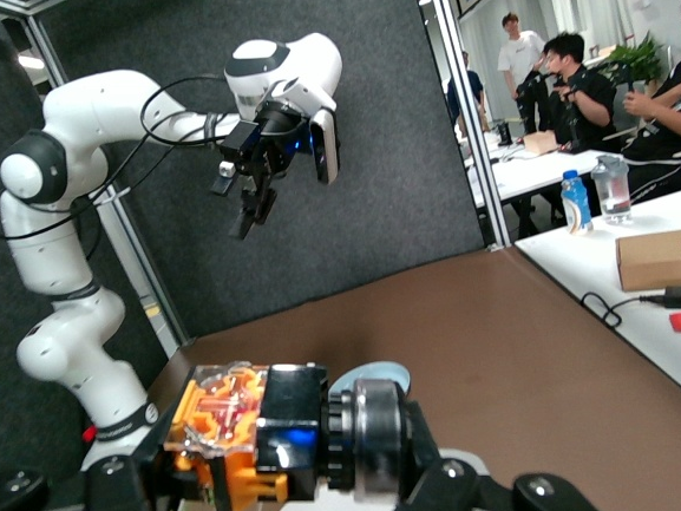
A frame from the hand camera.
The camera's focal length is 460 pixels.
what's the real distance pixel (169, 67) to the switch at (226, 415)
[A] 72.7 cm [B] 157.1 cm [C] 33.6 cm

[B] 157.1 cm

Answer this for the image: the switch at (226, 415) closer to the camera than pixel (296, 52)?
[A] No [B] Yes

[B] Yes

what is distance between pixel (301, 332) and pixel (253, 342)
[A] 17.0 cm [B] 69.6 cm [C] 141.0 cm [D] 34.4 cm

[A] 17.0 cm

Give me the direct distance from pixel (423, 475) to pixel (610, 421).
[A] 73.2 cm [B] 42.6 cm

[A] 73.2 cm

